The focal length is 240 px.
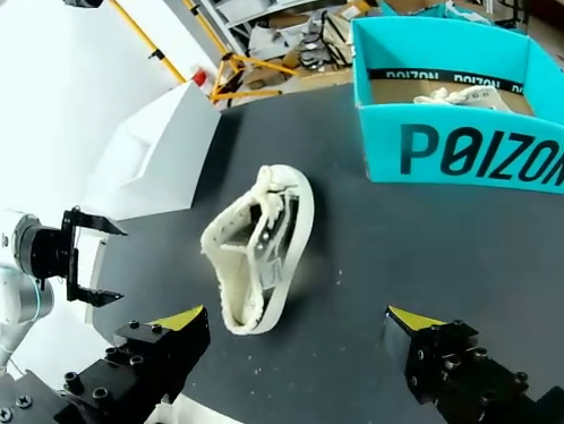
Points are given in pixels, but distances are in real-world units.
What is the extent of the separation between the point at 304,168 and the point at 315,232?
126 millimetres

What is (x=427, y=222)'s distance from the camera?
29.3cm

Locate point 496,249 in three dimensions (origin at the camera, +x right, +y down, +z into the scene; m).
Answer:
(0.297, 0.047, 0.230)

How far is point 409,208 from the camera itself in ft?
1.03

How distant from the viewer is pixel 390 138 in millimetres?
257

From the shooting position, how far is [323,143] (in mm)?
427

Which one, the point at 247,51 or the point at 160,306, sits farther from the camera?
the point at 247,51

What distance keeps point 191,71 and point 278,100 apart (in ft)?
6.53

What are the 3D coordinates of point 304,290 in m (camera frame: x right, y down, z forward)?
(0.031, 0.112, 0.327)

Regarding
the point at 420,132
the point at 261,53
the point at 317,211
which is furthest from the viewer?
the point at 261,53

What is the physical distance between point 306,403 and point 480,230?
346 millimetres

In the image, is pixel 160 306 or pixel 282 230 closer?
pixel 282 230

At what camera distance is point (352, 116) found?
1.407 ft

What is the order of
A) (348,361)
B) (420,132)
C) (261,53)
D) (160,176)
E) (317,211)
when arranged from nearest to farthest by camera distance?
(420,132) < (348,361) < (317,211) < (160,176) < (261,53)

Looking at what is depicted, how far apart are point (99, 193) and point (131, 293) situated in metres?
0.36

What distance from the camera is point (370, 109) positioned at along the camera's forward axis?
224 mm

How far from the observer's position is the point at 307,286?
327 mm

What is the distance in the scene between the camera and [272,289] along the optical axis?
30.8 centimetres

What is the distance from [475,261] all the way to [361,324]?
0.593ft

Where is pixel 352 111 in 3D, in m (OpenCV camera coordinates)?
(0.138, -0.202, 0.435)

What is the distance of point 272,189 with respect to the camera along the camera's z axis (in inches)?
13.71

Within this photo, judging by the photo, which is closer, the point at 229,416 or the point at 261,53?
the point at 229,416

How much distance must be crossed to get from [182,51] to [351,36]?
2.15 metres
